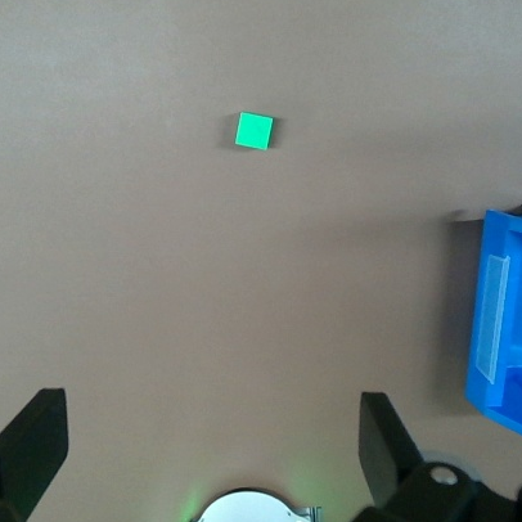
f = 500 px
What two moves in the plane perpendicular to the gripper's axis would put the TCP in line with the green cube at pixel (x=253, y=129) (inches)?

right 0.7 in / up 5.7 in

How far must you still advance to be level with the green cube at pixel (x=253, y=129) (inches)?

15.9 in

